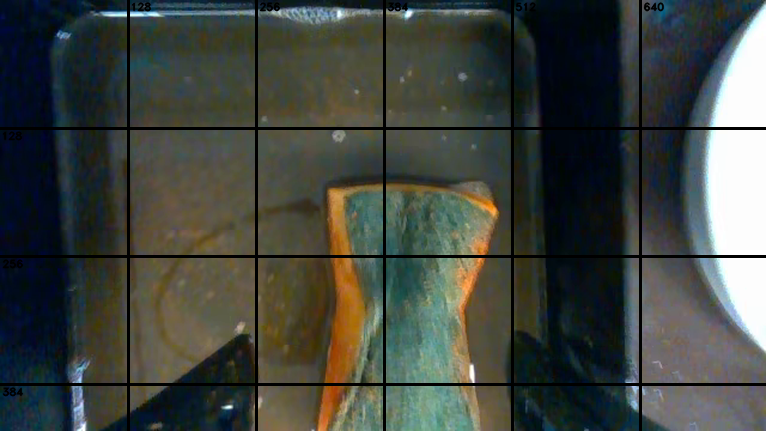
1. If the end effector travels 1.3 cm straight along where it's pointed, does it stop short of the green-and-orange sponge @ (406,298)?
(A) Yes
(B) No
(A) Yes
